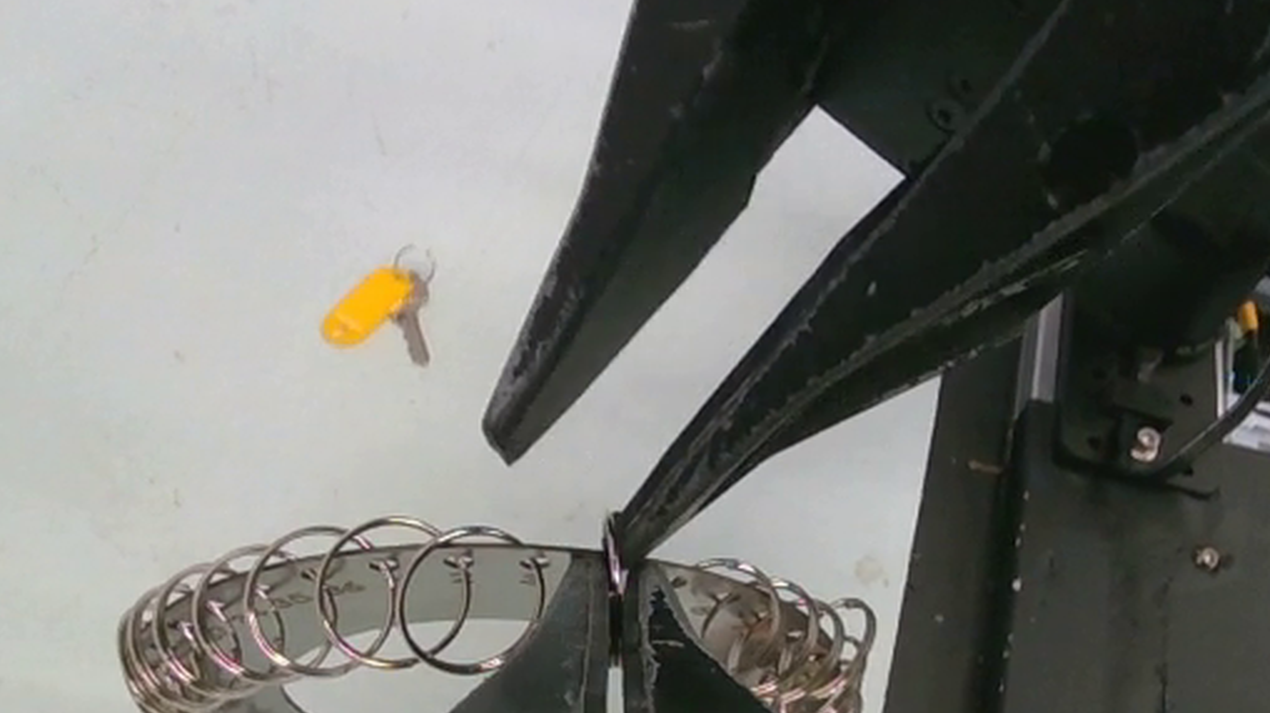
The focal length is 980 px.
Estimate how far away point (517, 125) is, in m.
0.524
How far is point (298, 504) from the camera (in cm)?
38.7
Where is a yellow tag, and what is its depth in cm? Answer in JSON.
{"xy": [382, 290], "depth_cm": 44.6}
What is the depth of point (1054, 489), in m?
0.413
